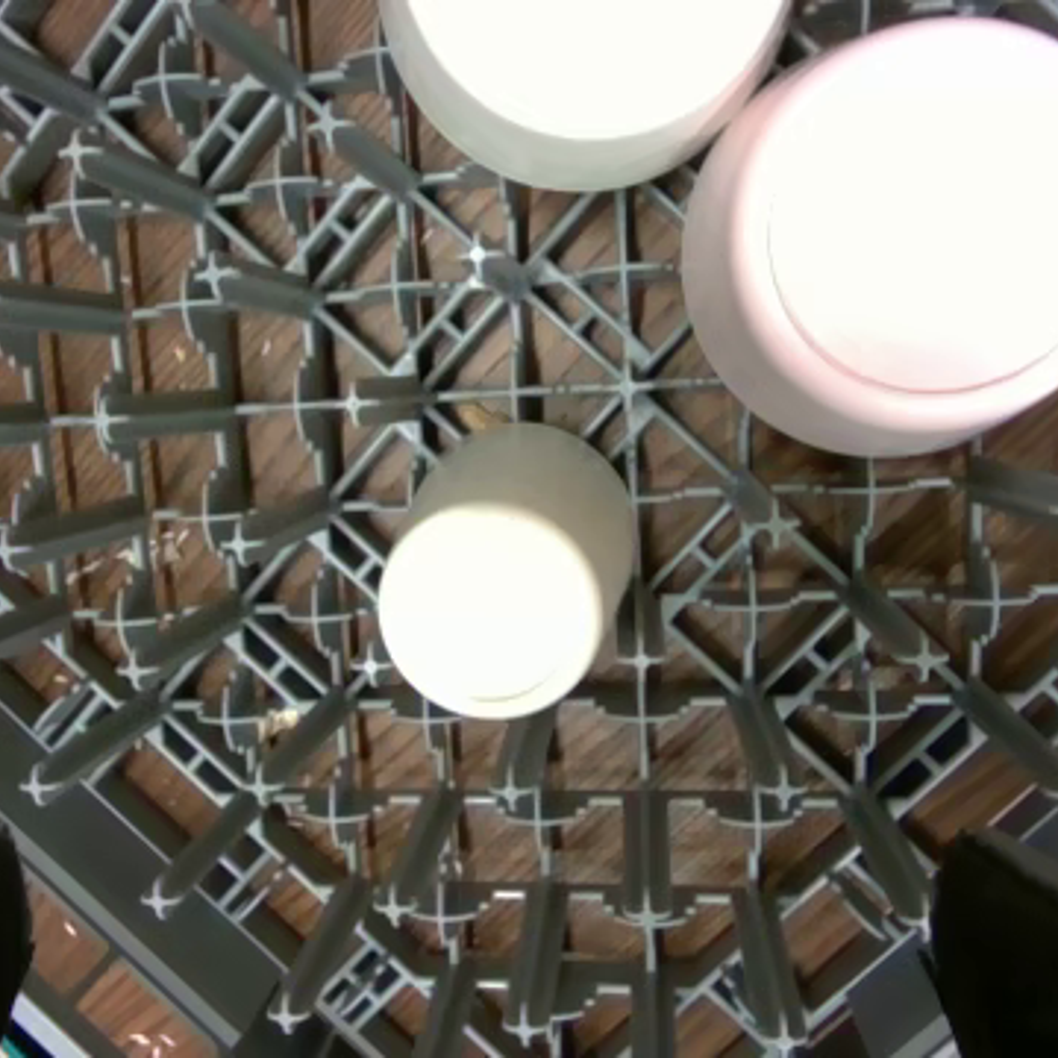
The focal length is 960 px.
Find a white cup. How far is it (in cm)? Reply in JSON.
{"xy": [927, 201], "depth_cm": 22.4}
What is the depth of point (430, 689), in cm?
24.4
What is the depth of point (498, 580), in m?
0.24
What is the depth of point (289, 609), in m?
0.36
